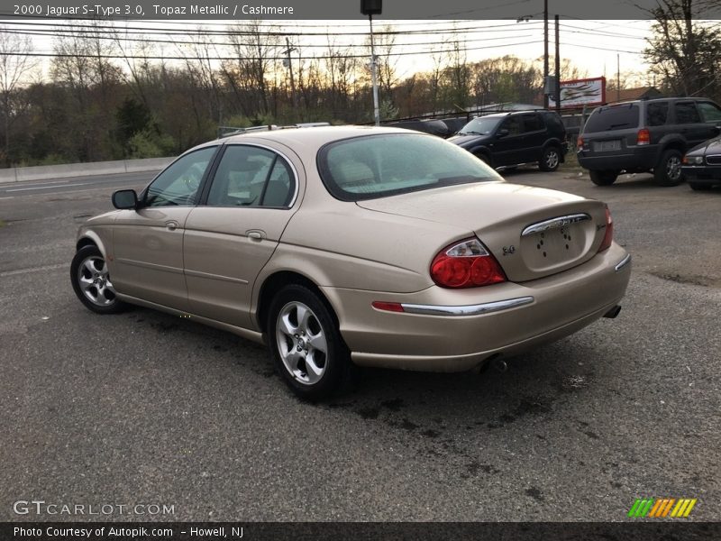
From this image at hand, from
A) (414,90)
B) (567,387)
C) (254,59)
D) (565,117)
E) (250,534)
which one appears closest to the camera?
(250,534)

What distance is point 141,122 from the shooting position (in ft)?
148

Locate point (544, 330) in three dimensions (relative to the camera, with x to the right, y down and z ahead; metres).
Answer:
(0.95, 0.31, 3.23)

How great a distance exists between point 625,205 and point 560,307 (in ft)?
27.7

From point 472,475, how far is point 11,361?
143 inches

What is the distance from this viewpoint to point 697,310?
4926mm

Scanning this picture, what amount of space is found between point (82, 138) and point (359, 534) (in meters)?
48.0

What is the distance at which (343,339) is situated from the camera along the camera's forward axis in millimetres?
3404

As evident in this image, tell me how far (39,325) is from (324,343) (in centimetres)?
334

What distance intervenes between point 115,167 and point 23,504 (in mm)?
35412

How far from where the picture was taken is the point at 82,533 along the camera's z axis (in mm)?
2605

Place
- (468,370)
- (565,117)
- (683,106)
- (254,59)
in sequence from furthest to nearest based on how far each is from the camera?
1. (254,59)
2. (565,117)
3. (683,106)
4. (468,370)

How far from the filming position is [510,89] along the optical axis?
217ft

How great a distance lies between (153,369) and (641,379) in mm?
3201

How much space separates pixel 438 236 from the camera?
307cm

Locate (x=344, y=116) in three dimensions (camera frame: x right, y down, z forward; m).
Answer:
(-1.37, -13.36, 54.22)

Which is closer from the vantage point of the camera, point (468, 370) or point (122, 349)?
point (468, 370)

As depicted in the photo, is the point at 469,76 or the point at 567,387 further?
the point at 469,76

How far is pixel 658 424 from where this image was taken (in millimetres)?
3188

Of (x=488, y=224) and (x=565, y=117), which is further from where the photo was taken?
(x=565, y=117)

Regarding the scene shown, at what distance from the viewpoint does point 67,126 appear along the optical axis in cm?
4422

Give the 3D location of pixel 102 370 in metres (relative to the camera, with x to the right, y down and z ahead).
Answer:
(-1.82, 0.70, 4.39)

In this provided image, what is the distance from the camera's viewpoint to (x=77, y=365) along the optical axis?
178 inches
